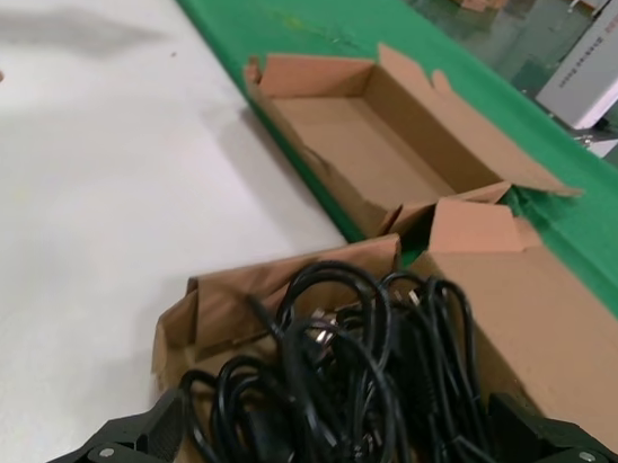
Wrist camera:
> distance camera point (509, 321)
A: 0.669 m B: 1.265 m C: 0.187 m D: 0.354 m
D: 0.354 m
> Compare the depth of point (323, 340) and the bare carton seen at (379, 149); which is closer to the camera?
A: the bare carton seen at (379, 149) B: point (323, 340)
B: point (323, 340)
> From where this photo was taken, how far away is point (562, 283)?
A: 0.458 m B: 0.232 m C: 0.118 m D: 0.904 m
A: 0.458 m
